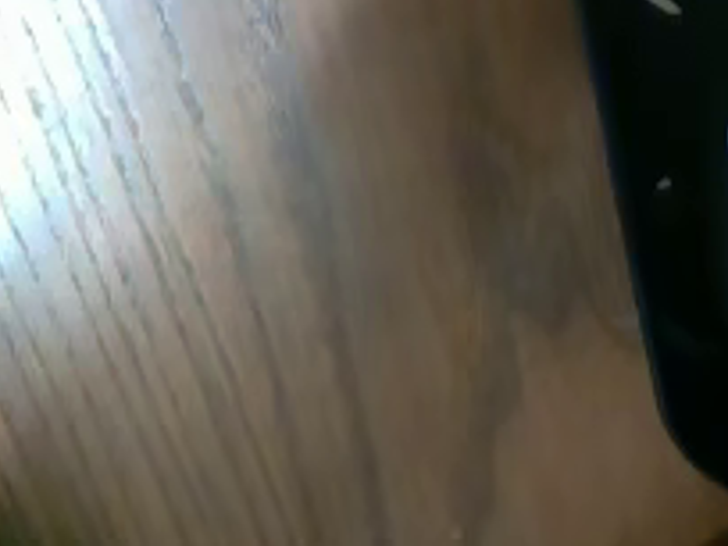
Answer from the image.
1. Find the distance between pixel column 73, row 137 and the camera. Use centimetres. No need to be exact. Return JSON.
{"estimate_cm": 22}
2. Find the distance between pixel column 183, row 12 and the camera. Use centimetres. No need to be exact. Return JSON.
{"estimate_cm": 21}
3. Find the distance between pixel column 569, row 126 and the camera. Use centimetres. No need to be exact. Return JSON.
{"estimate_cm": 22}
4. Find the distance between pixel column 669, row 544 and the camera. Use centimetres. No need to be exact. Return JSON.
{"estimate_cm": 25}
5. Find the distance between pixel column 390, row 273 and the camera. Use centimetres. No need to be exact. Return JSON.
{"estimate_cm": 23}
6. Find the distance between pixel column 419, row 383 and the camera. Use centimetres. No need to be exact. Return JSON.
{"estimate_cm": 24}
